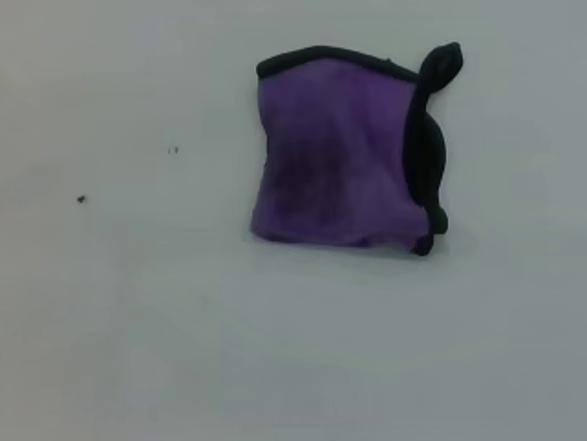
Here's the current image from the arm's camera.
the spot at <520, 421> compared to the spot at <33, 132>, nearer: the spot at <520, 421>
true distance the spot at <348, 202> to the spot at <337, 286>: 1.7 in
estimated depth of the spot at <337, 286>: 21.5 in
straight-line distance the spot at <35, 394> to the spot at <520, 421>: 8.9 in
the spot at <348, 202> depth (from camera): 21.9 in
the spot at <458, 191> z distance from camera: 22.5 in
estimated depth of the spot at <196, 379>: 20.7 in
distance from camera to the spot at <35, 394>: 20.8 in
